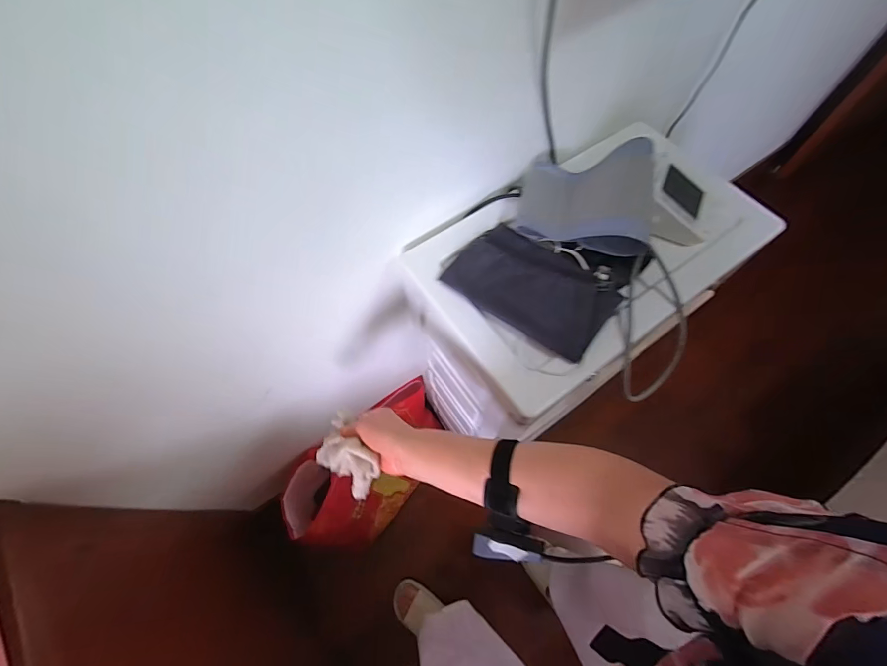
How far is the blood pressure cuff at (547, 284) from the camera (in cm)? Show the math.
Endpoints: (474, 238), (609, 319)
Physical span ≈ 22.1 cm
Apparent span = sqrt((609 - 474)^2 + (319 - 238)^2) = 157 px
Focal length ≈ 390 px
Depth = focal length * physical span / apparent span = 390 * 22.1 / 157 = 54.9 cm
